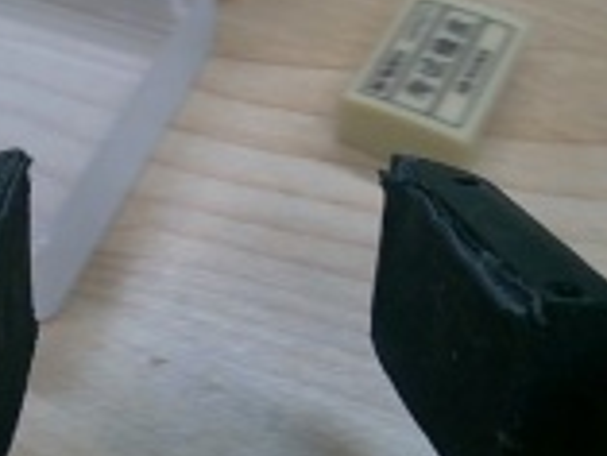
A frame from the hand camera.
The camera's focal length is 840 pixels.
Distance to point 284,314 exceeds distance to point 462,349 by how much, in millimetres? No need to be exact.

51

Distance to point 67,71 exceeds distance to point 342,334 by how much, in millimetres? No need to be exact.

26

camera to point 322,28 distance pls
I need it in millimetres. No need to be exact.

173

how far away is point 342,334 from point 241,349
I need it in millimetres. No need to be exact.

16

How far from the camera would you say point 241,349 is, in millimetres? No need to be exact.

132

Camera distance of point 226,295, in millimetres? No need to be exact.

137

